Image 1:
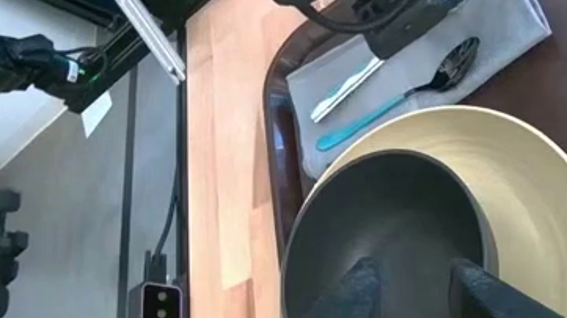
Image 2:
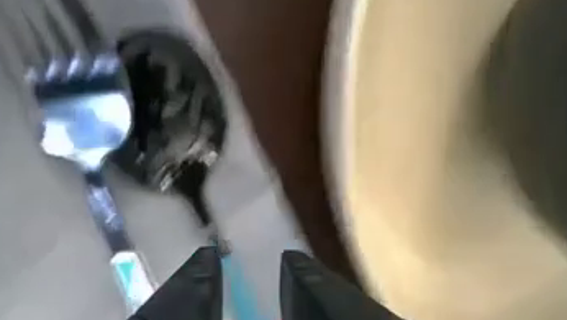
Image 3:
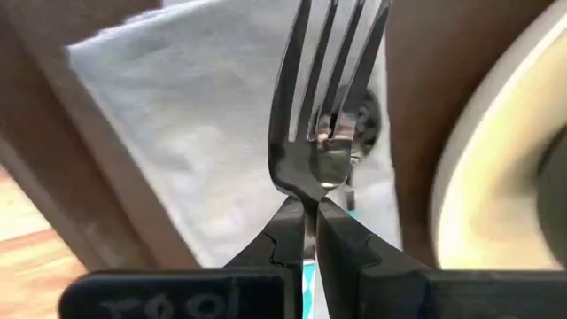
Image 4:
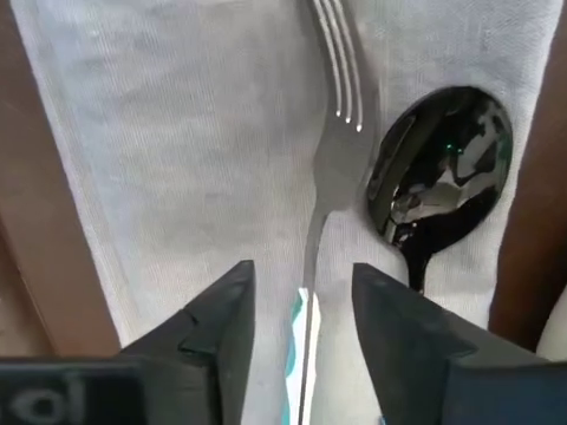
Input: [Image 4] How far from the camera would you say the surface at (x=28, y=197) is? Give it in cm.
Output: 10.4
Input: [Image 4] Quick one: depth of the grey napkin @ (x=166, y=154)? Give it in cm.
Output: 9.9
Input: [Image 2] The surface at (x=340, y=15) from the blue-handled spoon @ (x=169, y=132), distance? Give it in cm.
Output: 5.4
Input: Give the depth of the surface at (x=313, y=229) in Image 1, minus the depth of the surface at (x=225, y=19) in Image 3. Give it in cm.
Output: 25.3
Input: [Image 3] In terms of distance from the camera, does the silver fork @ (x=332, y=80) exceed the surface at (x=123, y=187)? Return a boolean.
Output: false
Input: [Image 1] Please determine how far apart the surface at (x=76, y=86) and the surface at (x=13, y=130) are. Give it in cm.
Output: 314.1
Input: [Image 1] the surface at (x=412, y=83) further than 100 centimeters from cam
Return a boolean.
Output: false
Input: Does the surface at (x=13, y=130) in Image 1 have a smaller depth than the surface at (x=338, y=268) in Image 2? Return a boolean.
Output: false
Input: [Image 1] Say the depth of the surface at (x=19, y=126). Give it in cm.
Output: 367.7
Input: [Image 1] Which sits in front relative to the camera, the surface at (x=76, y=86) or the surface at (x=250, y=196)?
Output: surface at (x=250, y=196)
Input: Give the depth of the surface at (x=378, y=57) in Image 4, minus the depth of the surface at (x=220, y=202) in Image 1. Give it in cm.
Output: -48.9
